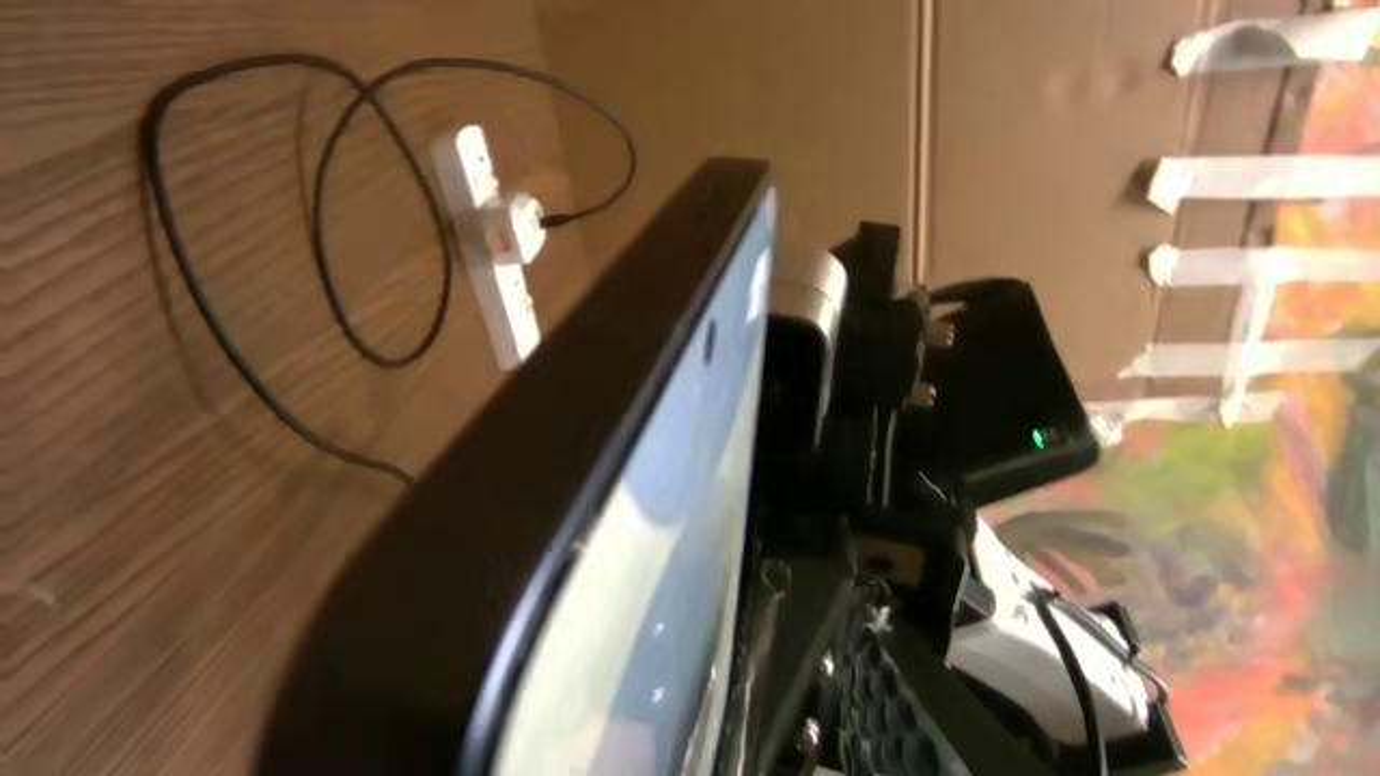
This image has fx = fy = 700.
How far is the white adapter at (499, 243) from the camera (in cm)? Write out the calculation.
Actual size ~ 6.8 cm
Endpoints: (464, 255), (545, 230)
Apparent size = sqrt((545 - 464)**2 + (255 - 230)**2) = 85 px
Depth = focal length * actual size / apparent size = 700 * 6.8 / 85 = 56.0 cm
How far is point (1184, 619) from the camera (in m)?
1.165
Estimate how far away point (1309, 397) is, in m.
0.960
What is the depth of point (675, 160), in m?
0.868
